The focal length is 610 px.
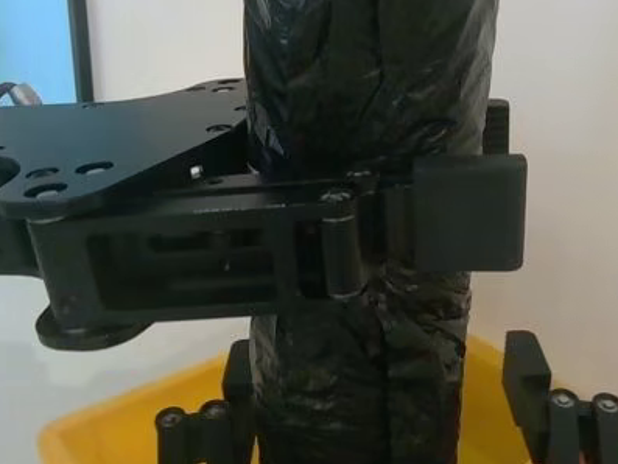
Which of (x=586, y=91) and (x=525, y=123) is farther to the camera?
(x=525, y=123)

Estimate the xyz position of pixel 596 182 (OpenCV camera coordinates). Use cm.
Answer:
(14.8, -2.5, 30.3)

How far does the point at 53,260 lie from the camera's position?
0.311 ft

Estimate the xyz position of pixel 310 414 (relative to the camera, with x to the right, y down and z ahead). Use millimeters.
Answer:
(1, 37, 125)

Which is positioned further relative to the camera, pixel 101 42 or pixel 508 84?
pixel 101 42

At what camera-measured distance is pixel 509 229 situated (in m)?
0.10

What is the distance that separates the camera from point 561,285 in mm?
333

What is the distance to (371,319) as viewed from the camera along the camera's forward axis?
0.11 m

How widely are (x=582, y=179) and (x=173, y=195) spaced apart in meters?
0.27

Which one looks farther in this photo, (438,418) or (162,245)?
(438,418)

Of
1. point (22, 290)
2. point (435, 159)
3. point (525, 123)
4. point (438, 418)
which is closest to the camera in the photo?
point (435, 159)

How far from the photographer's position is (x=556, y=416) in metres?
0.14

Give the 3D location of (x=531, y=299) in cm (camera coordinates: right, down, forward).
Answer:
(13.1, 4.0, 35.1)

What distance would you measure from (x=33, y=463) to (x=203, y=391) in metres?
0.13

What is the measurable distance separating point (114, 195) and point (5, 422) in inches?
15.69

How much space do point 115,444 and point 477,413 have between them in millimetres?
208

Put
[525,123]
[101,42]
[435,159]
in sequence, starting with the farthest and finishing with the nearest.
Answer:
[101,42]
[525,123]
[435,159]

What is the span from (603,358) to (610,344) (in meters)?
0.01

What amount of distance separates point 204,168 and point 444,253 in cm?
4.5

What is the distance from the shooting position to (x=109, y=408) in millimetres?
330

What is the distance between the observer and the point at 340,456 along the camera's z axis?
12.4 cm

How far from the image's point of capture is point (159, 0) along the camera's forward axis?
0.64 metres

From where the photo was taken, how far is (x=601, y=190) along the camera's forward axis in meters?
0.30
